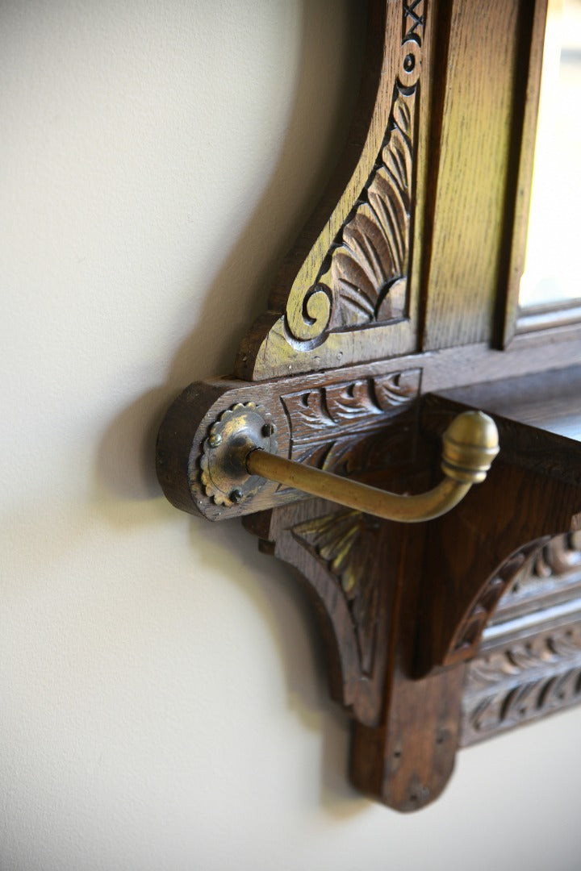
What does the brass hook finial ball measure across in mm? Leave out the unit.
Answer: 22
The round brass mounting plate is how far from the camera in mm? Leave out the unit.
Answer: 718
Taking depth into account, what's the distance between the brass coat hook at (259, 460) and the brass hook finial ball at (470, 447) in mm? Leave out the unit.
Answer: 132
